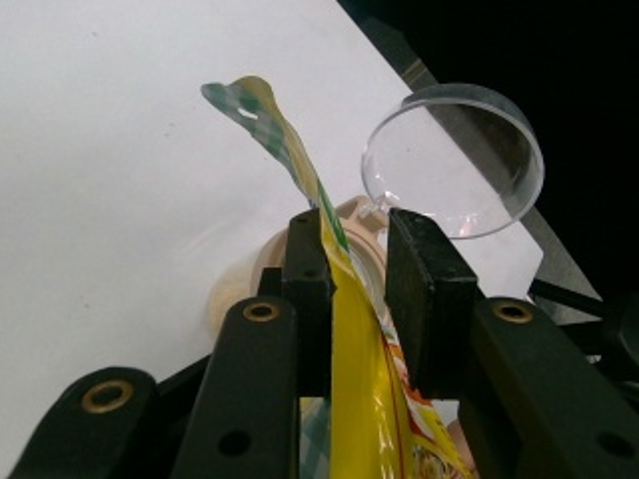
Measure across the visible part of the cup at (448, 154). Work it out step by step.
True size ≈ 7.7 cm
Edge pixels: (377, 124), (539, 193)
Size in the image = √((539 − 377)² + (193 − 124)²) = 176 px
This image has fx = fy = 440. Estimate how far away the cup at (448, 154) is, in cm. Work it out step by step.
Distance = focal length × true size ÷ size in the image = 440 × 7.7 ÷ 176 = 19.2 cm
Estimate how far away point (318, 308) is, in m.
0.081
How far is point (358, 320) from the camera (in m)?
0.084
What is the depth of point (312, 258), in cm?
8.8
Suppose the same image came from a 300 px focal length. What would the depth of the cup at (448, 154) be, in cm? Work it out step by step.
Distance = focal length × true size ÷ size in the image = 300 × 7.7 ÷ 176 = 13.1 cm
